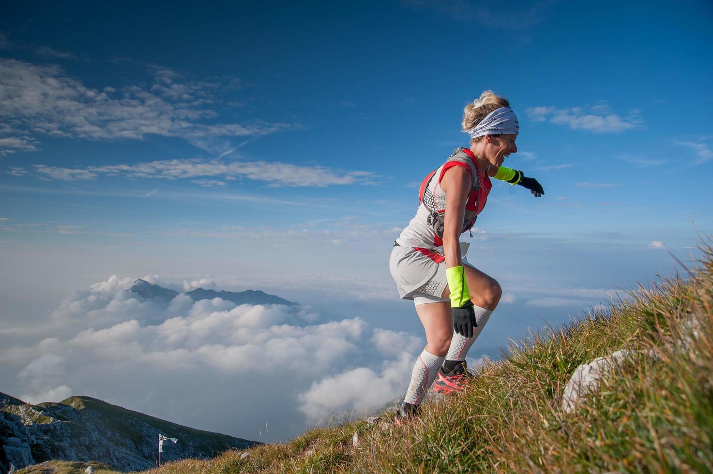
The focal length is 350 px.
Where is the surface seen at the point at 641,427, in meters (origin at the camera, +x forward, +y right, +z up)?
(1.63, 1.34, -0.90)

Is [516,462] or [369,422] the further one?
[369,422]

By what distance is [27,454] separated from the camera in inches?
1692

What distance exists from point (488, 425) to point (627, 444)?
162 cm

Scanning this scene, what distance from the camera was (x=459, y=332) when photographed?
3867mm

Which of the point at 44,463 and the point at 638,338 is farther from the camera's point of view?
the point at 44,463

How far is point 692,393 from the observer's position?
4.70ft

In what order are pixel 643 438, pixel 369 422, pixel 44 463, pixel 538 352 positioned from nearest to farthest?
pixel 643 438 → pixel 538 352 → pixel 369 422 → pixel 44 463

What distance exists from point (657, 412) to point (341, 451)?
5088mm

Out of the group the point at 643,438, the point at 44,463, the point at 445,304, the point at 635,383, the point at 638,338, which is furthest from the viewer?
the point at 44,463

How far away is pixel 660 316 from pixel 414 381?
2832 mm

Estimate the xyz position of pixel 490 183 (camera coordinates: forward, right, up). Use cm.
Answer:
(458, 177, 71)

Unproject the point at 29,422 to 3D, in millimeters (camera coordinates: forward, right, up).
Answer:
(69750, -65862, -37322)

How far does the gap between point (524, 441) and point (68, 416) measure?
108132 millimetres

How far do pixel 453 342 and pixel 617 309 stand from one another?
6.40 ft

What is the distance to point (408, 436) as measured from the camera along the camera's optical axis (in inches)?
130

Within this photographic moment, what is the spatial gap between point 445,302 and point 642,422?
9.45 ft

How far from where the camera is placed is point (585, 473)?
1.66 metres

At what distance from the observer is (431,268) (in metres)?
4.38

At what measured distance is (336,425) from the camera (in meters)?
7.74

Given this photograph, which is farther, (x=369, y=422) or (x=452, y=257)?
(x=369, y=422)

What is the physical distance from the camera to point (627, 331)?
297 centimetres

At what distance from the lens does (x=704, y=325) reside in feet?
6.19
